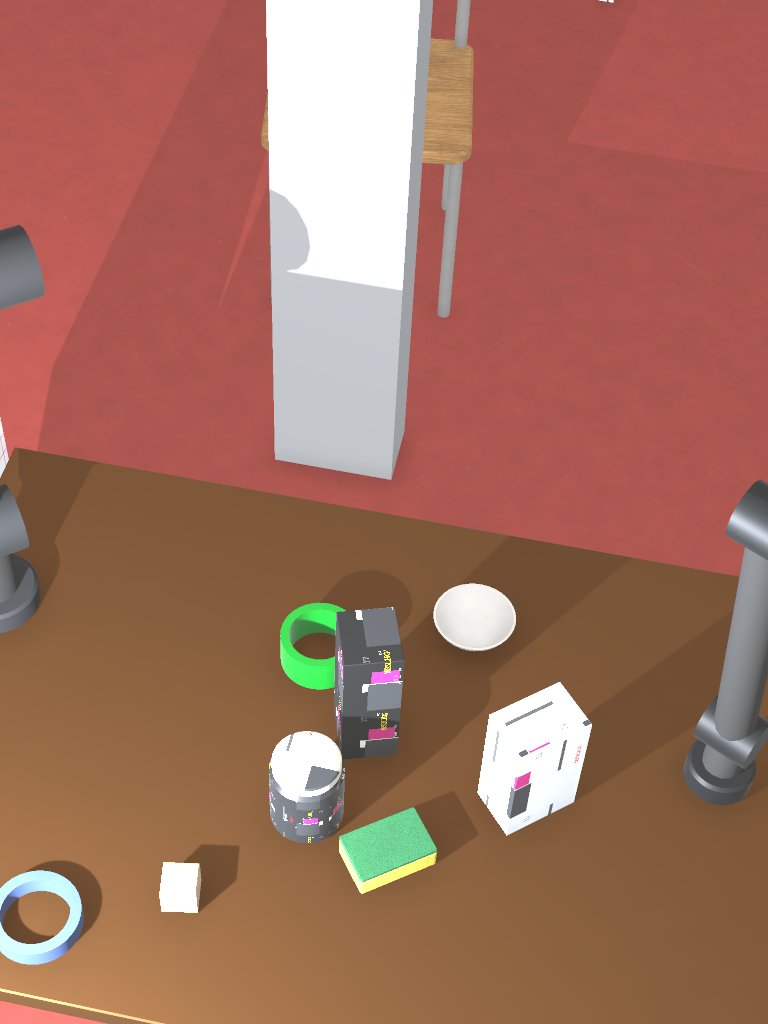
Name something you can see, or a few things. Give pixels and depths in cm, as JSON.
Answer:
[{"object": "bowl", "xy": [474, 617], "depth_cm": 212.4}, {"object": "box", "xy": [533, 757], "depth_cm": 181.4}]

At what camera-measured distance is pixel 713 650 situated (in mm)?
2109

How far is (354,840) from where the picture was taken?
6.158ft

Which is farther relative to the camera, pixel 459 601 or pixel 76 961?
pixel 459 601

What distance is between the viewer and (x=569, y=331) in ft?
12.41

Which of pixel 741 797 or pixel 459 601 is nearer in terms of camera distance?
pixel 741 797

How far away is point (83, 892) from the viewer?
6.100 ft

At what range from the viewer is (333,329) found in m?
3.17

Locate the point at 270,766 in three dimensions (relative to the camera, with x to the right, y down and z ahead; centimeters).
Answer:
(-12.7, 28.4, 186.1)

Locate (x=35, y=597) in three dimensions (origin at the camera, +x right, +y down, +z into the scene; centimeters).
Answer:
(-43.8, 10.7, 209.2)

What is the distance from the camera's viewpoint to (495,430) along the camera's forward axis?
357.1cm

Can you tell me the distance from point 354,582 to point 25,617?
1.375ft

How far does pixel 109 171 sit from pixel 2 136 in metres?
0.31

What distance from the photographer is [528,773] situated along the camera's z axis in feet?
6.02

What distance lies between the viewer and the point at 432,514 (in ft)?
11.19

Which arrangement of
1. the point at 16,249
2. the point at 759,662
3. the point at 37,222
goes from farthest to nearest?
the point at 37,222, the point at 16,249, the point at 759,662

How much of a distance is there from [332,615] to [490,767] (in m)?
0.30

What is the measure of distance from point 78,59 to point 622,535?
6.730ft
